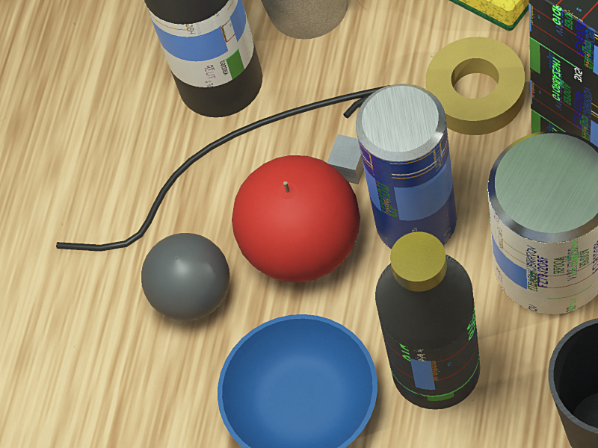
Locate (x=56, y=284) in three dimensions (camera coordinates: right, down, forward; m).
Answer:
(-0.161, 0.041, 1.096)

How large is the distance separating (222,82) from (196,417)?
0.226 metres

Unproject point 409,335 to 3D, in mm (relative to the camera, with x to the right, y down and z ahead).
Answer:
(62, 63, 923)

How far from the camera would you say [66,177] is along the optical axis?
3.719ft

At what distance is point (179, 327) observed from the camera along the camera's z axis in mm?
1070

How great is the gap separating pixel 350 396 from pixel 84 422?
0.561ft

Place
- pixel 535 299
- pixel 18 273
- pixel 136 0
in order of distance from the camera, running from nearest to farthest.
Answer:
pixel 535 299
pixel 18 273
pixel 136 0

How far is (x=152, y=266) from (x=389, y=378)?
0.540 feet

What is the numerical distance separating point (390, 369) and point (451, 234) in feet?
0.326

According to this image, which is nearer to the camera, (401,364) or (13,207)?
(401,364)

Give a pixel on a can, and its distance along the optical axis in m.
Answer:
(407,163), 0.957 m

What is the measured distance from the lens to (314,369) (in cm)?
104.0

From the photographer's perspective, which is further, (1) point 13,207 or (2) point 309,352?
(1) point 13,207

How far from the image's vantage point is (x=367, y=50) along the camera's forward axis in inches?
45.19

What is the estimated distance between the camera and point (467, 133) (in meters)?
1.105

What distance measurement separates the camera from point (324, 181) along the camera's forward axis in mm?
1026

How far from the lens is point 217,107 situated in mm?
1127

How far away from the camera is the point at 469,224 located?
42.35 inches
